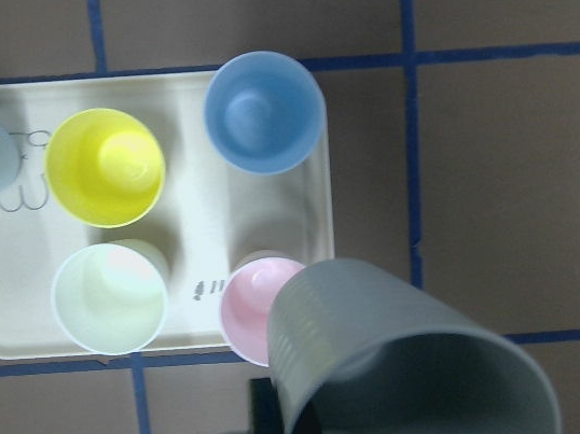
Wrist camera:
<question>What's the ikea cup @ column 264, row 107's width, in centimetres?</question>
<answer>7.5</answer>
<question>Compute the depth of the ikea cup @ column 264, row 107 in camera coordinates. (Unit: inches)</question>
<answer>14.4</answer>
